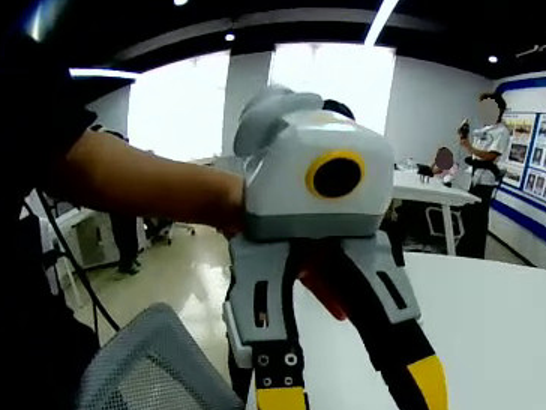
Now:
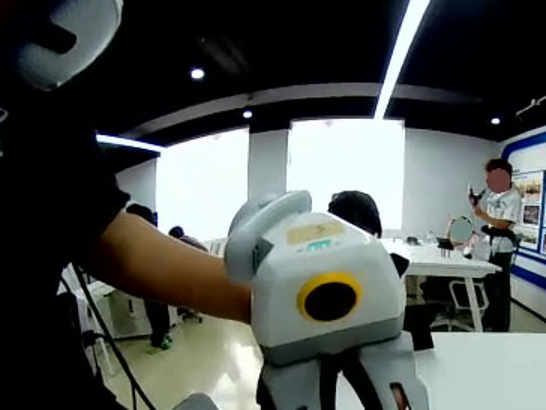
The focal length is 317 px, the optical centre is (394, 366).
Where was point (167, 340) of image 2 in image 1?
[135, 264]
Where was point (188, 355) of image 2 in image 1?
[156, 278]
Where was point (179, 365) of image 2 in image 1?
[146, 288]
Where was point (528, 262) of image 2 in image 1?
[509, 198]
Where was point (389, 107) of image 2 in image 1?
[381, 34]
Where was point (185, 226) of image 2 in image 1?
[157, 150]
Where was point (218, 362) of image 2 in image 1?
[185, 284]
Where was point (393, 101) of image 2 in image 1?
[386, 29]
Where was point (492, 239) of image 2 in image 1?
[474, 171]
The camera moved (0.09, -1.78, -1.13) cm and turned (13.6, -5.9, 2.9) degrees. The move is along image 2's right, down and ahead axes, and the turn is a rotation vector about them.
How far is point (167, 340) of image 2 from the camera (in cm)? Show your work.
Match in image 1: (135, 264)
Lens distortion: too large to triangulate
Depth by eye ≈ 262.3 cm
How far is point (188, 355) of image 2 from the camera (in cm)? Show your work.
Match in image 1: (156, 278)
Lens distortion: too large to triangulate
Depth by eye ≈ 250.3 cm
